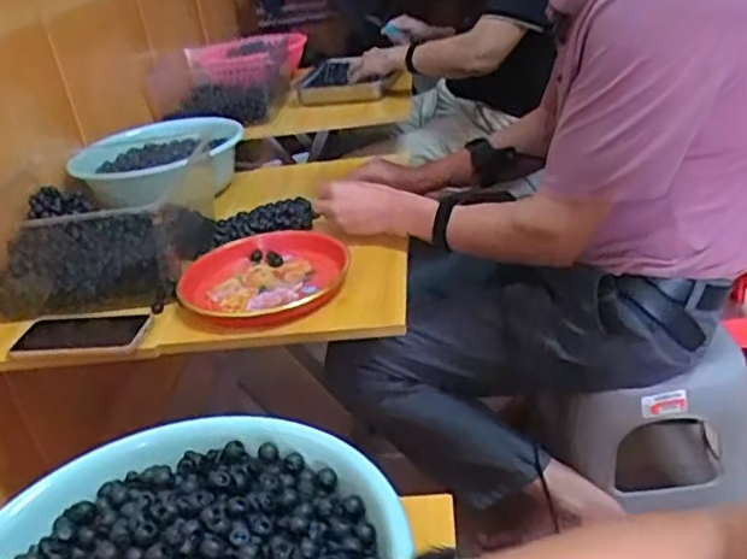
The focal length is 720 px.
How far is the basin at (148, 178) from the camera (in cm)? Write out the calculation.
Opposite edges: (66, 163), (242, 139)
Real size ≈ 30.6 cm
Size in pixels = √((242 − 66)² + (163 − 139)²) = 178 px
Distance = focal length × real size ÷ size in pixels = 720 × 30.6 ÷ 178 = 123.8 cm
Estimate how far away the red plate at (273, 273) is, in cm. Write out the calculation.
Opposite edges: (176, 292), (348, 267)
Real size ≈ 22.9 cm
Size in pixels = √((348 − 176)² + (292 − 267)²) = 174 px
Distance = focal length × real size ÷ size in pixels = 720 × 22.9 ÷ 174 = 94.8 cm
